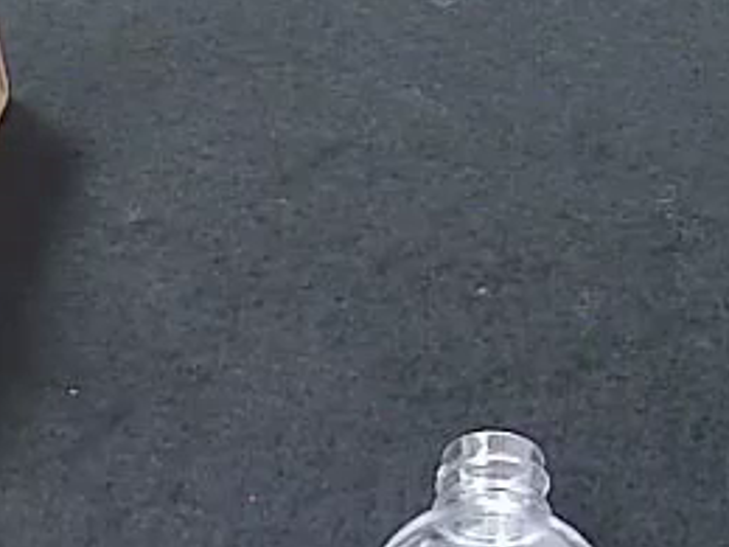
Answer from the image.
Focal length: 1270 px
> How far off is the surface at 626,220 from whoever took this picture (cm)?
Estimated at 29.0 cm.
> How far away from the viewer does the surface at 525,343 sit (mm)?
Estimated at 268 mm.
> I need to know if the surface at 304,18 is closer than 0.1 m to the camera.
No.
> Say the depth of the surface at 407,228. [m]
The camera is 0.289 m from the surface at 407,228.
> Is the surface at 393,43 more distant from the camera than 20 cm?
Yes.
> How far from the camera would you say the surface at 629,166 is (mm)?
Estimated at 300 mm.
